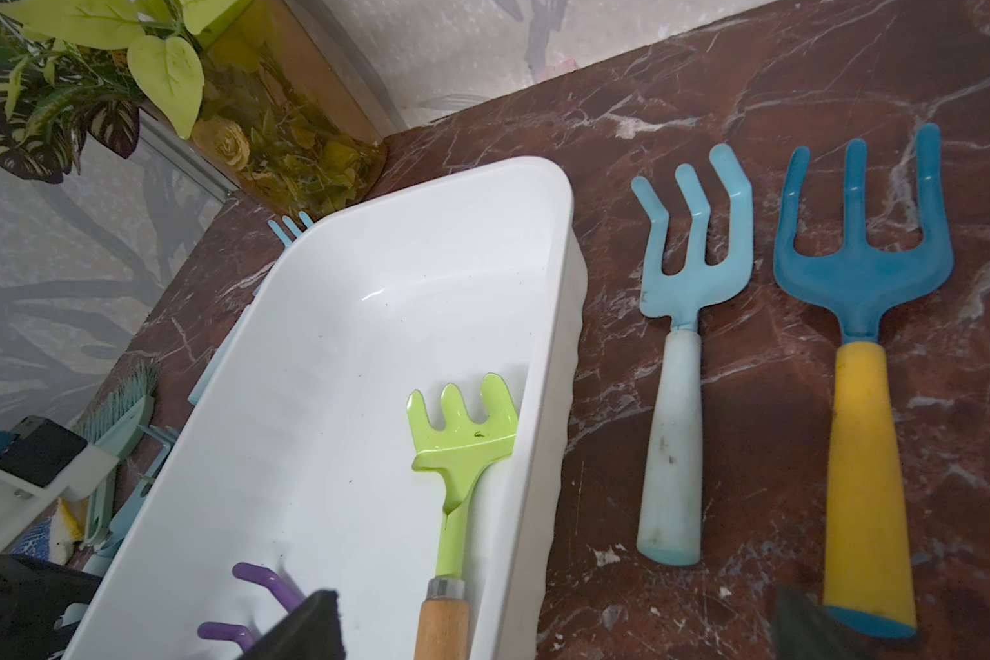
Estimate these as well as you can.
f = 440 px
Determine which is closer to the fingertips between the light blue hand rake at column 701, row 286 and the white storage box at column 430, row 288.
a) the white storage box
b) the light blue hand rake
Answer: b
